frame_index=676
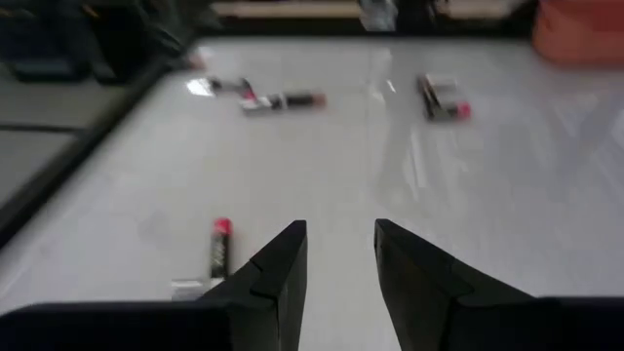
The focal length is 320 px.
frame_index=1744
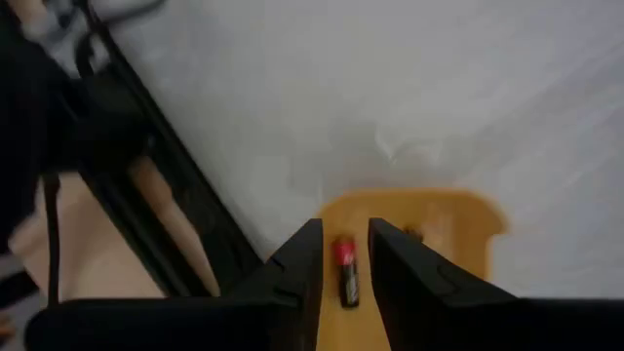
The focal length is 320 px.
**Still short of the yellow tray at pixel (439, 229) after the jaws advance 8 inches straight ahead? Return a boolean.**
false

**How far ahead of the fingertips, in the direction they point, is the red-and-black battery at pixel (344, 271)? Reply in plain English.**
The approach-axis offset between the TCP and the red-and-black battery at pixel (344, 271) is 3.3 inches.

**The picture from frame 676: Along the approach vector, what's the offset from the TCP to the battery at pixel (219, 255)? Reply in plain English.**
The forward offset of the battery at pixel (219, 255) from the gripper's fingertips along the gripper's pointing direction is 4.0 inches.

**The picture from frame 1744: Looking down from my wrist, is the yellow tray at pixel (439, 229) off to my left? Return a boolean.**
false

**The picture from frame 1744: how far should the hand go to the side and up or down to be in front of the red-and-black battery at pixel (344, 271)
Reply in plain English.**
The end effector points straight at the red-and-black battery at pixel (344, 271) after shifting 0.4 inches right and 3.1 inches down.

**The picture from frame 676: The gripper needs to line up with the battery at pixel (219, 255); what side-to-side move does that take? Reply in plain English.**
Relative to the jaws, the side-to-side position of the battery at pixel (219, 255) is 3.1 inches left.

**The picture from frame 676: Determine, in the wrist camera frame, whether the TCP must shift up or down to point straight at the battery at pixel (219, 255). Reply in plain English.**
In the camera picture, the vertical way to aim at the battery at pixel (219, 255) is down.

